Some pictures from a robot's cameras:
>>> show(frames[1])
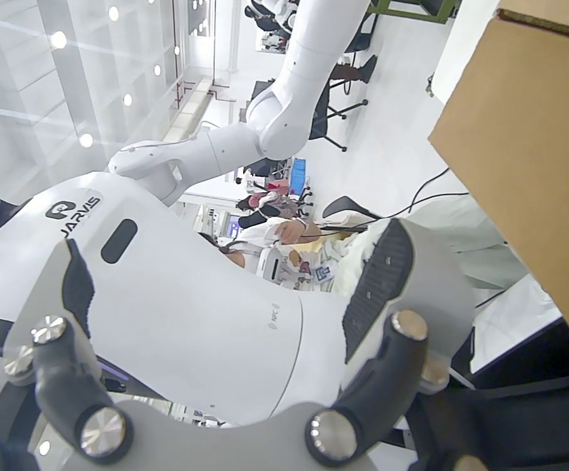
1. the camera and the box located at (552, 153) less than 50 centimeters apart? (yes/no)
Yes.
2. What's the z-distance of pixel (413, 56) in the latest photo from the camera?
212.2 centimeters.
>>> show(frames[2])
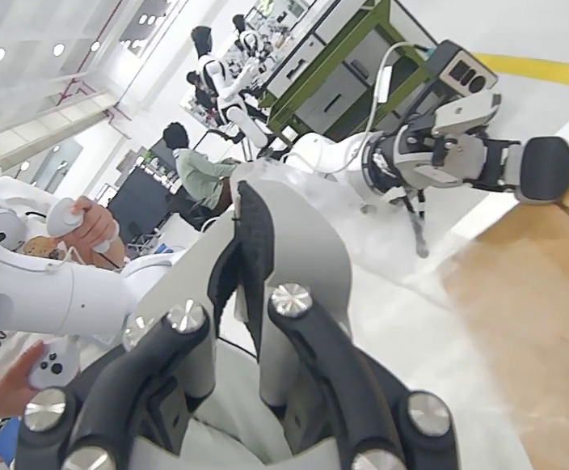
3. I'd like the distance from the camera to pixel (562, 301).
29.2 centimeters.
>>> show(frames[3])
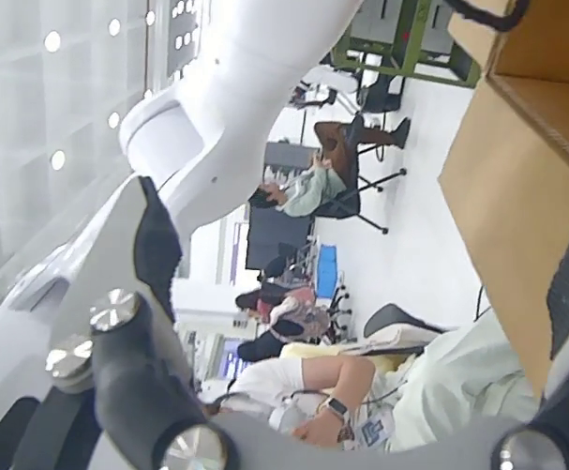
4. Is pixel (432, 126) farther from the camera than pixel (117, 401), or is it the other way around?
Pixel (432, 126).
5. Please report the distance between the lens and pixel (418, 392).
86.7 centimeters.
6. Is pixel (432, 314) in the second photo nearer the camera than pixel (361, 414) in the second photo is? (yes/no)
No.
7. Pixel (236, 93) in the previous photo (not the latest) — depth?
295.6 centimeters.
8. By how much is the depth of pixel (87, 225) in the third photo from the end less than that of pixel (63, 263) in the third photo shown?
25.1 centimeters.
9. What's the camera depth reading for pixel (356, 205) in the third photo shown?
352.3 centimeters.
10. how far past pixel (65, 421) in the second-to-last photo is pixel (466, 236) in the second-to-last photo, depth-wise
34.0 centimeters.
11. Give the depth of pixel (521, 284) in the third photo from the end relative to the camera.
68.0 centimeters.
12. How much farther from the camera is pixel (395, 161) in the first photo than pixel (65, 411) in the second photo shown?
209.0 centimeters.
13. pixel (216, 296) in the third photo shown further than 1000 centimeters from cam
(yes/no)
No.
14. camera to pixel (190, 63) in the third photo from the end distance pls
636.0 centimeters.
